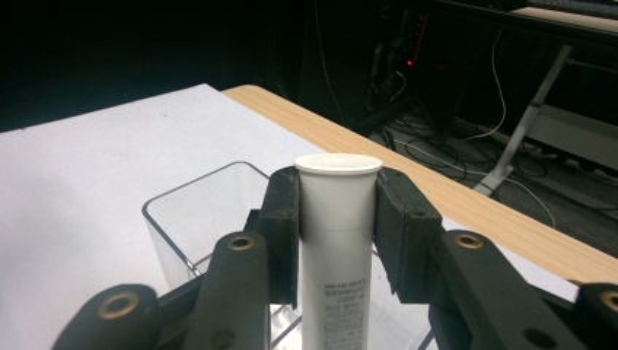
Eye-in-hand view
(1) Which one is deeper in the image, point (370, 222) or point (204, 72)?
Solution: Point (204, 72).
(2) Guess how far point (376, 145) is from the lens. Measure in centimetres.
Solution: About 44.0cm.
(3) So how far away from us is point (137, 73) in this picture, in centimetres?
Solution: About 63.9cm.
